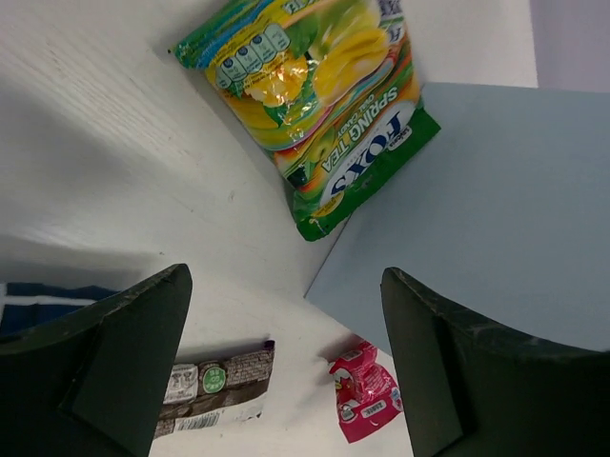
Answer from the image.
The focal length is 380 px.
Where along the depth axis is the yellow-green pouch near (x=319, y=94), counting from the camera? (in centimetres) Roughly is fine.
Close to 19 centimeters.
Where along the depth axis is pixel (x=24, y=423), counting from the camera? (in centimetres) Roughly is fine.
Close to 6 centimeters.
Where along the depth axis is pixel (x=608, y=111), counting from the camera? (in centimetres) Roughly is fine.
Close to 22 centimeters.
